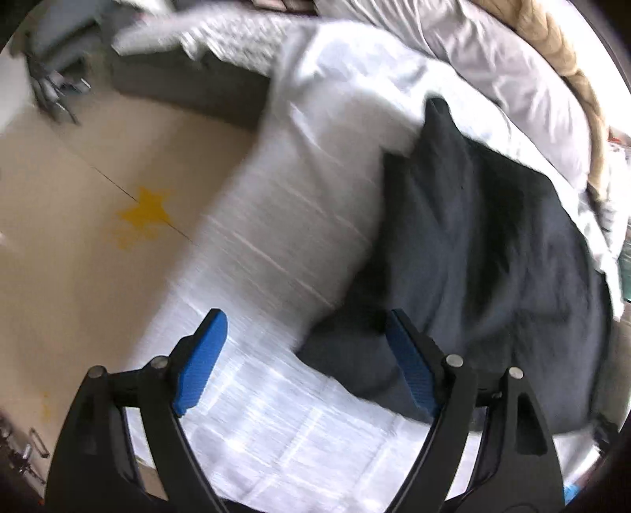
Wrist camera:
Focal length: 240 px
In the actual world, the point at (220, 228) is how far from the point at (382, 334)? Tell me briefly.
Around 134 millimeters.
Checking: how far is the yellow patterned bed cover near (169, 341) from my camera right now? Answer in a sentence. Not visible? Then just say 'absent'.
absent
